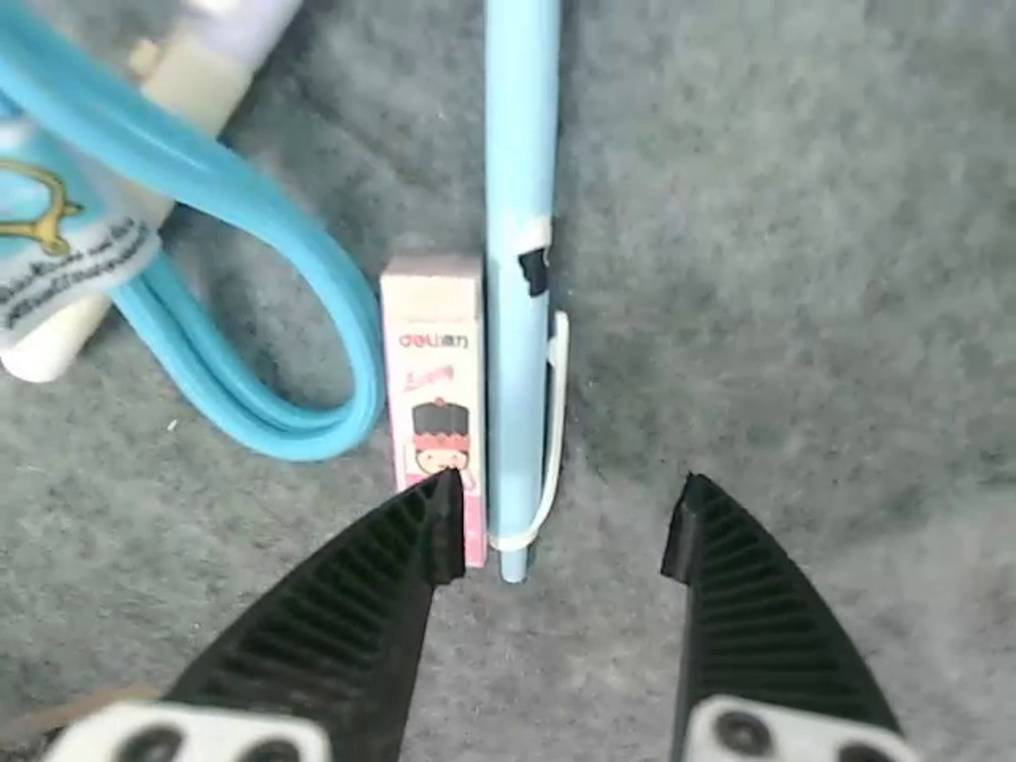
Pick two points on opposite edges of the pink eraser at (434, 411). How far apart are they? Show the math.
Physical span: about 1.7 cm
Endpoints: (389, 413), (482, 410)
Span in the image = sqrt((482 - 389)^2 + (413 - 410)^2) = 93 px
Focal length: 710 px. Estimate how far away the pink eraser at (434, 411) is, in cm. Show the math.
Depth = focal length * physical span / span in the image = 710 * 1.7 / 93 = 13.0 cm
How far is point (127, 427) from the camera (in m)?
0.147
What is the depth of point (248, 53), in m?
0.108
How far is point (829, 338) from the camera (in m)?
0.132
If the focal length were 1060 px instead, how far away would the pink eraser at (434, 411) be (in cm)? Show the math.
Depth = focal length * physical span / span in the image = 1060 * 1.7 / 93 = 19.4 cm
